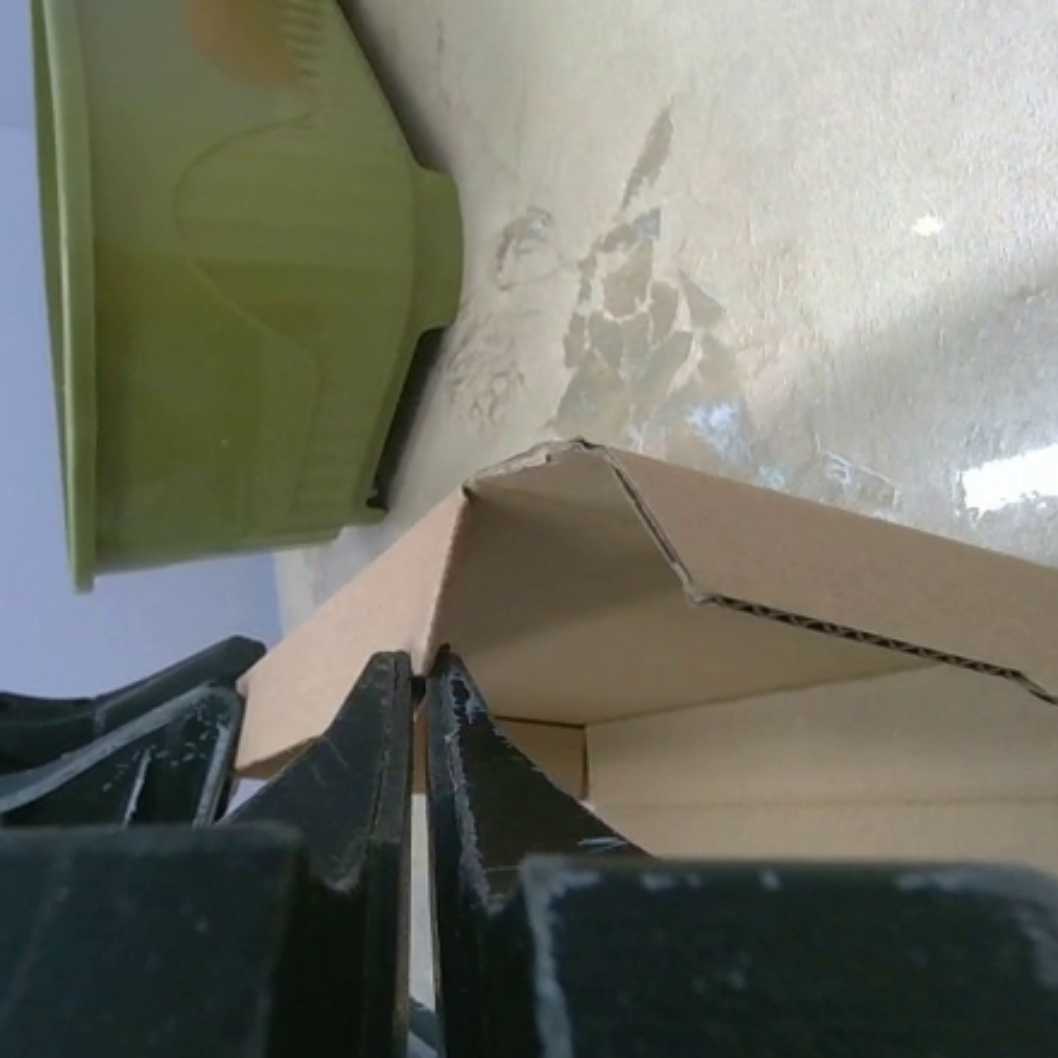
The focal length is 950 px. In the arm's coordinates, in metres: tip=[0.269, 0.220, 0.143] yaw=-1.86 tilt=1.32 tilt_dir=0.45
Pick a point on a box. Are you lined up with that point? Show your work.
Box: at (765, 676)
Where the gripper would land if lowered vertically: (1008, 628)
Offset right in the picture: about -0.049 m
Offset up in the picture: about -0.018 m
Picture right, in the arm's axes = (cos(yaw), sin(yaw)) = (cos(-1.86), sin(-1.86)) = (-0.285, -0.958)
Picture up, in the arm's axes = (-sin(yaw), cos(yaw)) = (0.958, -0.285)
Move = offset right * picture right + offset up * picture up = -0.049 * (-0.285, -0.958) + (-0.018) * (0.958, -0.285) = (-0.003, 0.052) m
Goal = tip + move = (0.269, 0.220) + (-0.003, 0.052) = (0.266, 0.272) m
Distance to move = sqrt((-0.003)^2 + 0.052^2) = 0.052 m
Lined up (within 0.02 m)? 0.052 >= 0.02, so no
